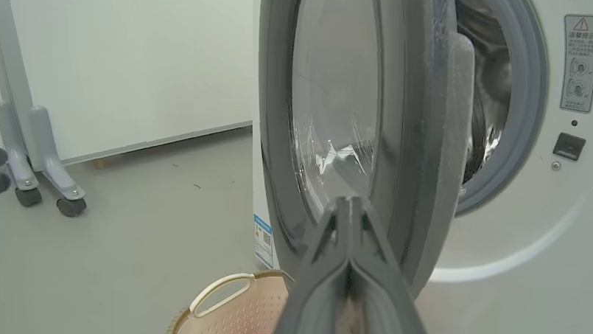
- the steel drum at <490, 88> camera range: 36 cm
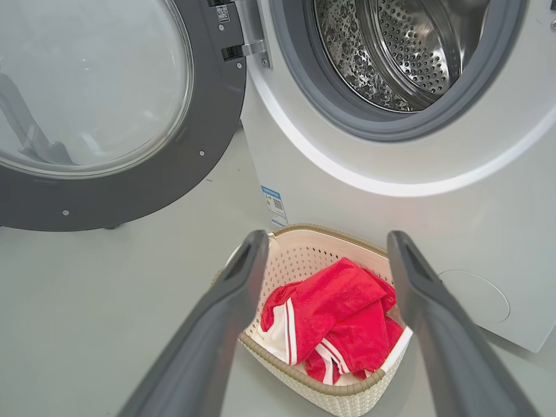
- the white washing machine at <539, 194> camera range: 29 cm
